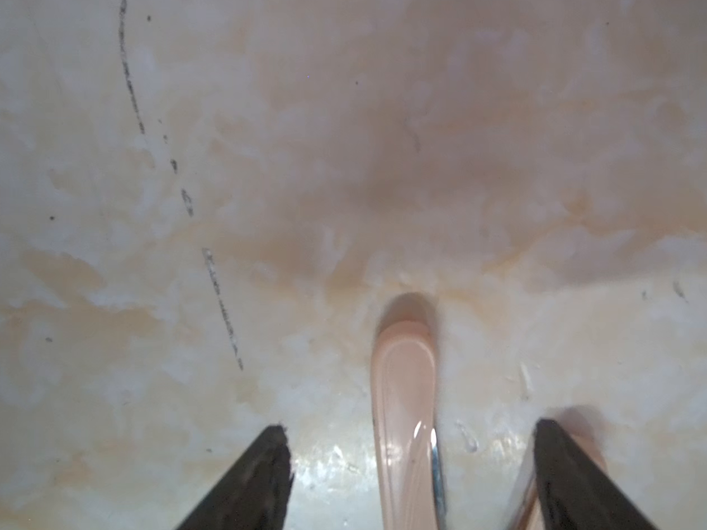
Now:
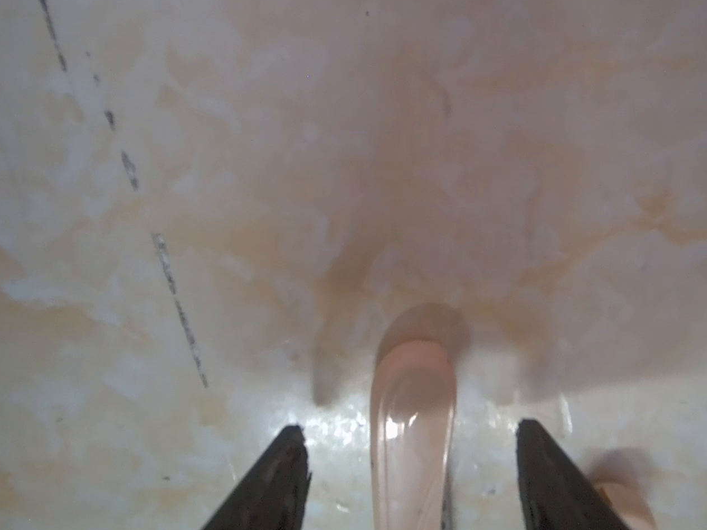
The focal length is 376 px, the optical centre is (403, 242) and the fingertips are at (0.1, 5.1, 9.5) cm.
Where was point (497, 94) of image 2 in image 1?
[452, 133]
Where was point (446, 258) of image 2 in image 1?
[424, 256]
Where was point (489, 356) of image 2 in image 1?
[463, 332]
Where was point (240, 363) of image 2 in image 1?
[268, 348]
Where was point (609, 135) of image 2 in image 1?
[537, 157]
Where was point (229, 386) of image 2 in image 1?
[260, 368]
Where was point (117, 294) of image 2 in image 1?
[174, 297]
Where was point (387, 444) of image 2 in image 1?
[386, 410]
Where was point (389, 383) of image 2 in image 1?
[385, 358]
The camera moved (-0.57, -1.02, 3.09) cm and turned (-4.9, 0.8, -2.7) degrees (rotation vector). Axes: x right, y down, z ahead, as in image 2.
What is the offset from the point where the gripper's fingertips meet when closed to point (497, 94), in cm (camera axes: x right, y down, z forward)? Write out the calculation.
In image 1: (452, 133)
Lens distortion: small
Without the rotation = (452, 133) rotated by (4.9, -0.8, 2.7) degrees = (454, 100)
Disparity in x = 454 − 497 = -43 px
Pixels from centre = 454 − 403 = 51 px
Depth = (focal length × move right − pixels from centre × move ahead) / disparity = (376 × (-0.57) − 51 × 3.09) / (-43) = (-214.32 − 157.59) / (-43) = -371.91 / (-43) = 8.6 cm
Right of the camera ≈ 2.2 cm
Down from the camera ≈ -3.2 cm
From the fingertips = (right, down, depth) − fingertips = (2.2, -3.2, 8.6) − (0.1, 5.1, 9.5) = (2.1, -8.3, -0.9) cm
Between the fingers? no
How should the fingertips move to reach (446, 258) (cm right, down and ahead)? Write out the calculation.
In image 1: (424, 256)
Lens distortion: small
Without the rotation = (424, 256) rotated by (4.9, -0.8, 2.7) degrees = (419, 225)
Disparity in y = 225 − 258 = -33 px
Pixels from centre = 225 − 242 = -17 px
Depth = (focal length × move down − pixels from centre × move ahead) / disparity = (376 × (-1.02) − (-17) × 3.09) / (-33) = (-383.52 − (-52.53)) / (-33) = -330.99 / (-33) = 10.0 cm
Right of the camera = (x − centre x) × depth / focal length = (446 − 403) × 10.0 / 376 = 1.1 cm
Down from the camera = (y − centre y) × depth / focal length = (258 − 242) × 10.0 / 376 = 0.4 cm
From the fingertips = (right, down, depth) − fingertips = (1.1, 0.4, 10.0) − (0.1, 5.1, 9.5) = (1.0, -4.7, 0.5) cm
Between the fingers? no
